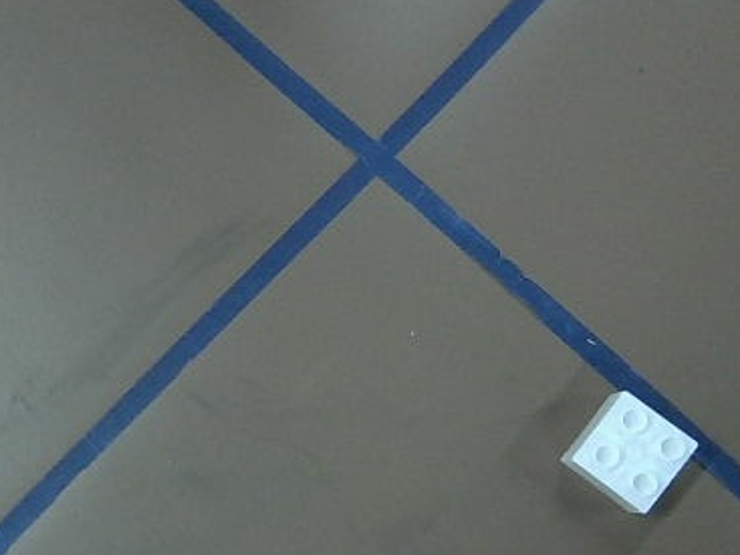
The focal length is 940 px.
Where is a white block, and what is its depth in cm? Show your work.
Position in the image: (630, 451)
Endpoints: (590, 422), (671, 483)
Size in the image = sqrt((671 - 590)^2 + (483 - 422)^2) = 101 px
Real size: about 3.4 cm
Depth = focal length * real size / size in the image = 940 * 3.4 / 101 = 31.6 cm
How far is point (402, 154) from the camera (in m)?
0.373
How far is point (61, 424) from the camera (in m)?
0.375
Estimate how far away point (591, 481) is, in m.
0.345
